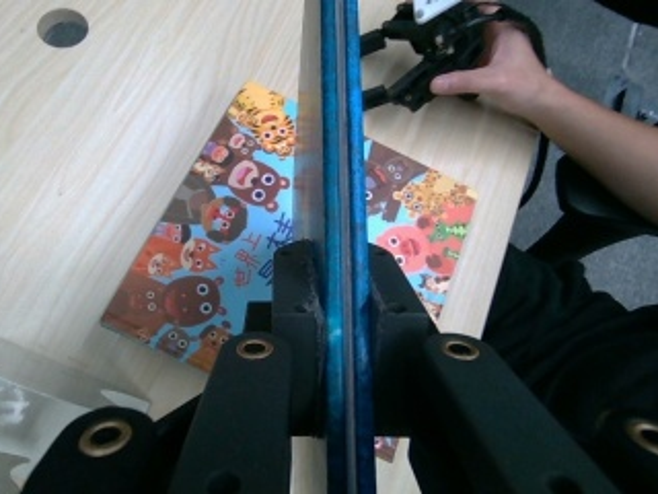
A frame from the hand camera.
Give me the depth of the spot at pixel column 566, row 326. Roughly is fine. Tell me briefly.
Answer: 53 centimetres or so.
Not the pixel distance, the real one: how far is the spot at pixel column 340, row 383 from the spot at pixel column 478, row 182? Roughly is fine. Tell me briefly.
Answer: Just about 46 centimetres.
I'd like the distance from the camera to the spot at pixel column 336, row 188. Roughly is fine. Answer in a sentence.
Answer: That's 9 centimetres.
